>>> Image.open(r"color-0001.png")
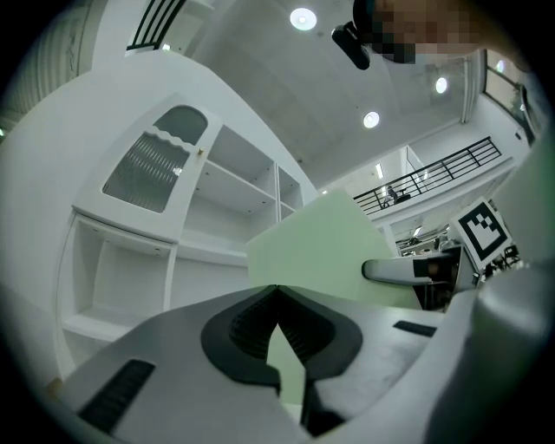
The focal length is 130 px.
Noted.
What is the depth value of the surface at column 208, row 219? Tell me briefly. Around 600 millimeters.
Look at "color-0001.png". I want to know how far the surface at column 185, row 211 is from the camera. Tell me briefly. Roughly 319 millimeters from the viewpoint.
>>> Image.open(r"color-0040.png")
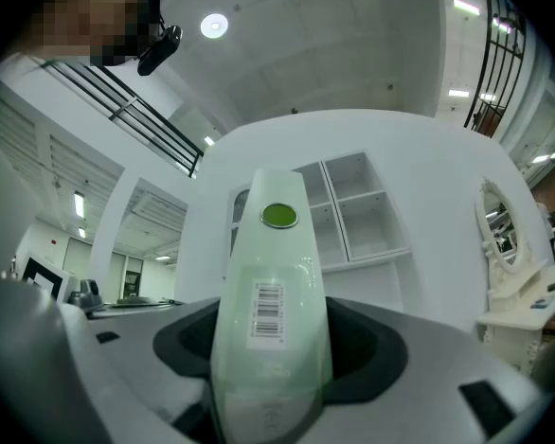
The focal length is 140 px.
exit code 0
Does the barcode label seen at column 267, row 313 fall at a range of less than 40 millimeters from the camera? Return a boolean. false
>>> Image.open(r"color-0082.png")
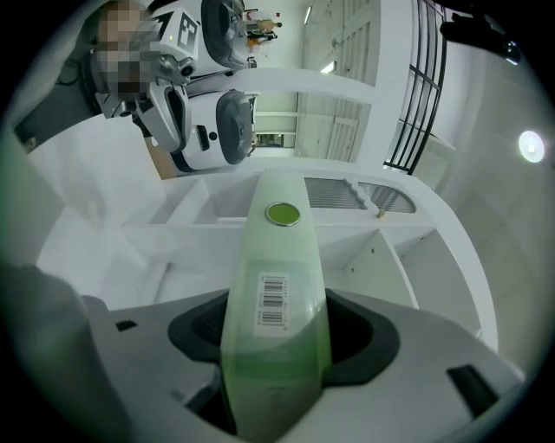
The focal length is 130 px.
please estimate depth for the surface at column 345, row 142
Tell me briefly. Around 1837 millimeters.
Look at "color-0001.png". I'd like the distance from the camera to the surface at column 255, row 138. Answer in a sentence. I'd say 1271 millimeters.
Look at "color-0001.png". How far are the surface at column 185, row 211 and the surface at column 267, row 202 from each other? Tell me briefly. Roughly 432 millimeters in a straight line.
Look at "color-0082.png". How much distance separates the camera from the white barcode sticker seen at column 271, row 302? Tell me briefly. 76 millimeters or so.
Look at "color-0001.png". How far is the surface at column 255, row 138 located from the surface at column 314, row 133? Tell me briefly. Somewhere around 4448 millimeters.
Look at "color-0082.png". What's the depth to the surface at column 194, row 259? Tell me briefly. 407 millimeters.
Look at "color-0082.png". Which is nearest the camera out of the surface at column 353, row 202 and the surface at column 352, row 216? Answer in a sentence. The surface at column 352, row 216 is closer.
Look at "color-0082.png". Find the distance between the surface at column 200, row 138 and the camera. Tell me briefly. Looks like 660 millimeters.
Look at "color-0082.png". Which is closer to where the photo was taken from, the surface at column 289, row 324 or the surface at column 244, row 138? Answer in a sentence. That's the surface at column 289, row 324.
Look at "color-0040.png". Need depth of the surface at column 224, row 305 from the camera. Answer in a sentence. The camera is 77 millimeters from the surface at column 224, row 305.
